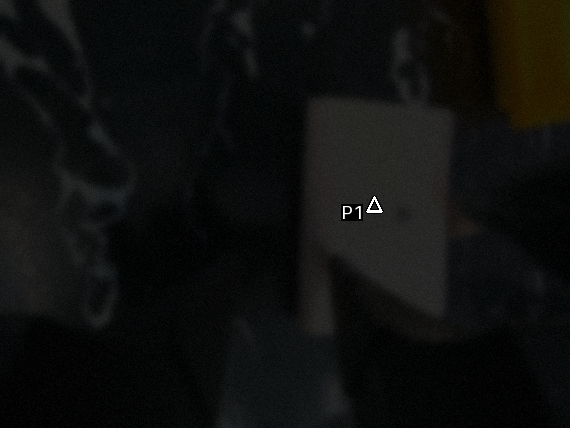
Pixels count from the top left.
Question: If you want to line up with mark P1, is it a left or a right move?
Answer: right

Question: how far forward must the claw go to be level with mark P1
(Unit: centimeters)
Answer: 2.5

